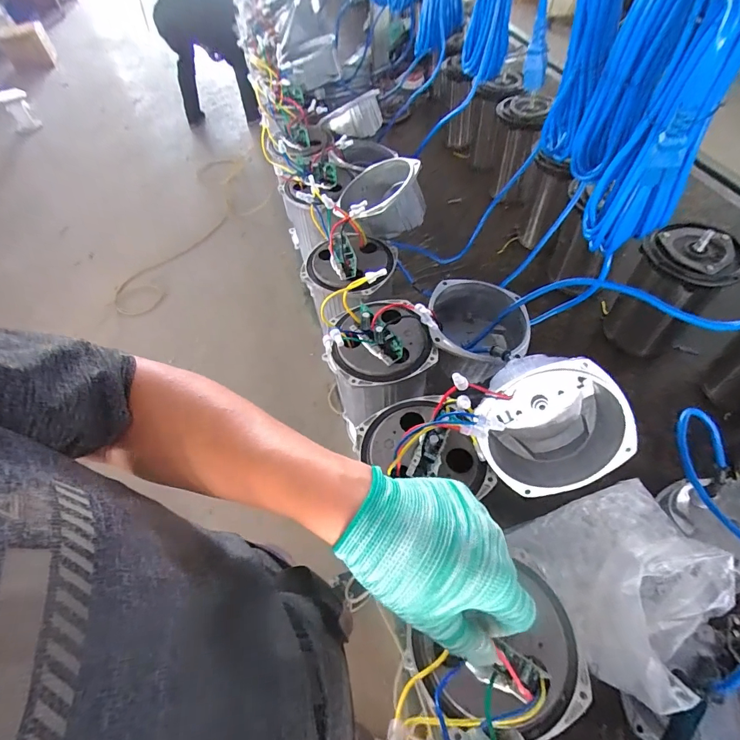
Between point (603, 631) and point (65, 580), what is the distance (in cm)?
52.2

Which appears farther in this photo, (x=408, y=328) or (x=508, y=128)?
(x=508, y=128)

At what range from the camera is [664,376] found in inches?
29.32

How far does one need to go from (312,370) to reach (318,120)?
4.190ft

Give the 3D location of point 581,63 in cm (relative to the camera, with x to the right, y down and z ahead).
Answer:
(26.6, -38.6, 51.2)

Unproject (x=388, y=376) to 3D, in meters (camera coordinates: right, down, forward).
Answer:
(0.022, 0.008, 0.490)

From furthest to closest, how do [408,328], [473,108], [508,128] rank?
[473,108] → [508,128] → [408,328]

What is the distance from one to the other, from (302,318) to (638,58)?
1.718 metres

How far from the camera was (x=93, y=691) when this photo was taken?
0.585 ft

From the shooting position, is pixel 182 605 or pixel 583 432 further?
pixel 583 432

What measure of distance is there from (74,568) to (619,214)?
0.583m

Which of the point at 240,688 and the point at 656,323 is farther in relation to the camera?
the point at 656,323

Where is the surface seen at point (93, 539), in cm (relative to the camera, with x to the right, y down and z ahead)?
(-14.2, 8.7, 20.8)

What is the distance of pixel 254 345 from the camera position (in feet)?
6.938

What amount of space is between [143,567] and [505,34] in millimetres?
913

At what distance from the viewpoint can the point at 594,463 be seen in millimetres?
403

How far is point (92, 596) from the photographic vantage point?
0.631 feet

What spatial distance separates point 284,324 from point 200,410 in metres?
1.804

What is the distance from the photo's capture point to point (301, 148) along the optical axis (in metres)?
0.828

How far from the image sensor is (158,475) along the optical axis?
313 mm

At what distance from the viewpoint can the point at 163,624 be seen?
0.737ft

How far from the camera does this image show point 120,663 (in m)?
0.194

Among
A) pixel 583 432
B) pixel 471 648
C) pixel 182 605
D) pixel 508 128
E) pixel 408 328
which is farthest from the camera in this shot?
pixel 508 128
